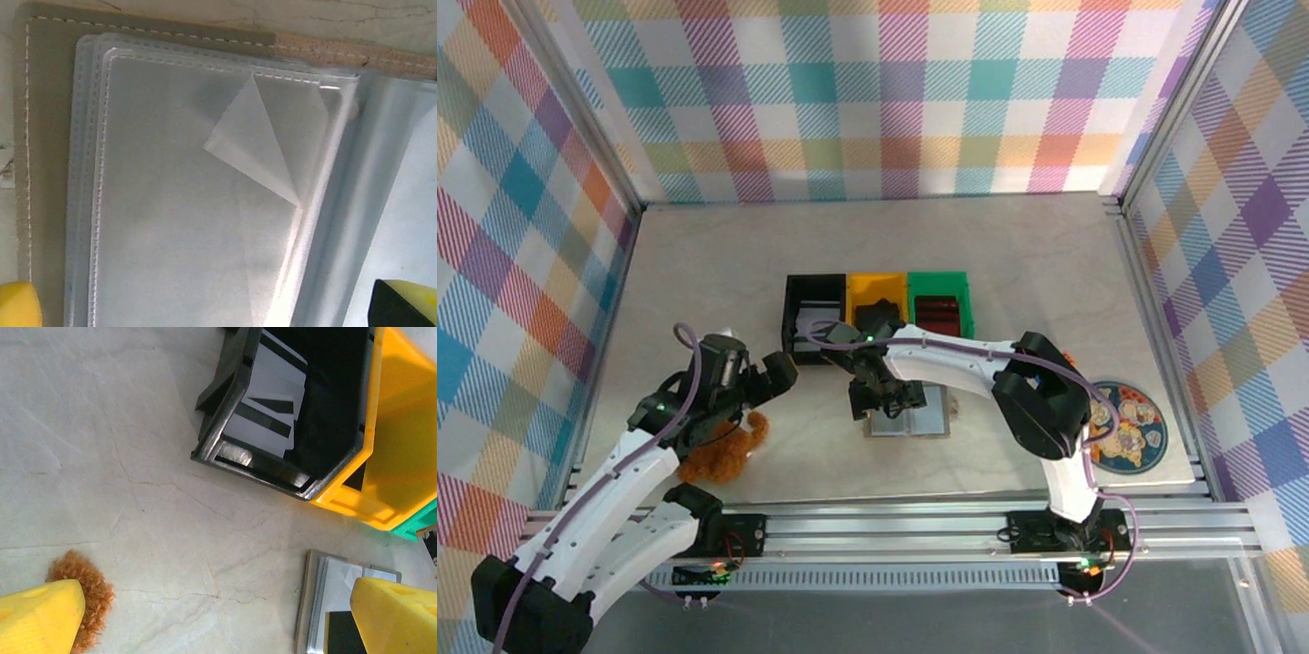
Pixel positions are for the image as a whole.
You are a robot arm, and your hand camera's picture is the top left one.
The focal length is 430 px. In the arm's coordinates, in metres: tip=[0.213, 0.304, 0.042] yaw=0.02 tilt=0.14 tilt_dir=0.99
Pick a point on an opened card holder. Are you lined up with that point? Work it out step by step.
Opened card holder: at (182, 229)
Where the gripper would land: (198, 248)
Offset right in the image ≈ -0.004 m
Offset up in the image ≈ 0.005 m
Image right, in the arm's axes = (cos(yaw), sin(yaw)) = (cos(0.02), sin(0.02)) = (1.000, 0.020)
Image up, in the arm's axes = (-sin(yaw), cos(yaw)) = (-0.020, 1.000)
Move = offset right × image right + offset up × image up = -0.004 × (1.000, 0.020) + 0.005 × (-0.020, 1.000) = (-0.004, 0.005) m
Goal = tip + move = (0.213, 0.304) + (-0.004, 0.005) = (0.209, 0.309) m
Distance to move = √((-0.004)² + 0.005²) = 0.006 m
Lined up (within 0.02 m)? 0.006 < 0.02, so yes
